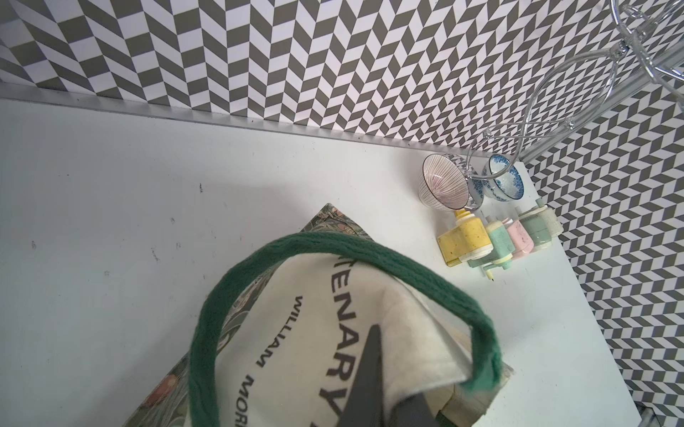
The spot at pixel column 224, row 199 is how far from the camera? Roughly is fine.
35 centimetres.

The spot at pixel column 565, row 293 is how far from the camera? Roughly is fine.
63 centimetres.

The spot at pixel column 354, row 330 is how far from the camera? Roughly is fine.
10 centimetres.

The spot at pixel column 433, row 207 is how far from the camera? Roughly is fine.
51 centimetres.

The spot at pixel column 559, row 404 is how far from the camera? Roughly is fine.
48 centimetres.

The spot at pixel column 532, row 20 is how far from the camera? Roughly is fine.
41 centimetres.

